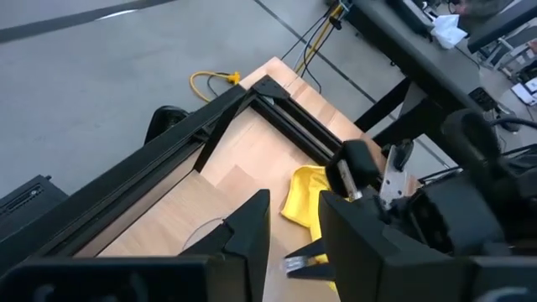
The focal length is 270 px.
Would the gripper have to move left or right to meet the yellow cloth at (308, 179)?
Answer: Right!
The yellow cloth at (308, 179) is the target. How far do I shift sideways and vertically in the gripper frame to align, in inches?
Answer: 1.8 in right, 5.0 in down.
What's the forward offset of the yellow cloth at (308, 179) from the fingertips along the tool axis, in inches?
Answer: 11.3 in forward.
